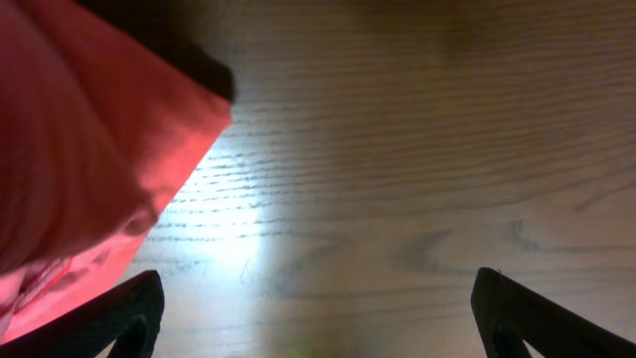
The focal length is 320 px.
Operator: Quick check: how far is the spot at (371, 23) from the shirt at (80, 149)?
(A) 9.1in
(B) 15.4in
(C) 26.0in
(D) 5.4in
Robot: D
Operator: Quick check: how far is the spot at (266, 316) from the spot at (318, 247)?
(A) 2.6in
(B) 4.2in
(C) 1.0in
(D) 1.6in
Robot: A
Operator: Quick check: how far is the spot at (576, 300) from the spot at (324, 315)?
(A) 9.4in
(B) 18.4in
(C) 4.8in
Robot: A
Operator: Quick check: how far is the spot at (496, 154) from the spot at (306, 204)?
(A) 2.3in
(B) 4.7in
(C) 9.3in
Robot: B
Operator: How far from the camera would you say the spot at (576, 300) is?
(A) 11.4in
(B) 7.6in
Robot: A
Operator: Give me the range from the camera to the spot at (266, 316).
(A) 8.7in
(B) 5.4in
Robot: A
